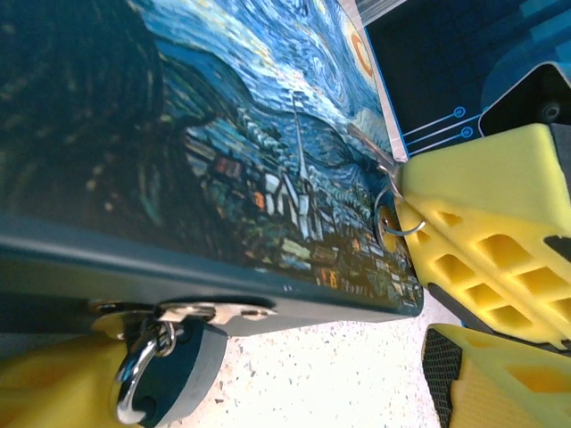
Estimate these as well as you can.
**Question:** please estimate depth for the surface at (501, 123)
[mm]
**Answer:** 168 mm

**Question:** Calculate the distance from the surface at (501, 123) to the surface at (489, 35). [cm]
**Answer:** 50.9 cm

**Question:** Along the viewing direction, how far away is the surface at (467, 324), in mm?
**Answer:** 112 mm

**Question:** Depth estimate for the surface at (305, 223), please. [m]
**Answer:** 0.064 m

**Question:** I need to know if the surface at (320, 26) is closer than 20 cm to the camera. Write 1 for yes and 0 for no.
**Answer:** 1

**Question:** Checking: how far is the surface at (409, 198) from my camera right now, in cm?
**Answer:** 9.3 cm

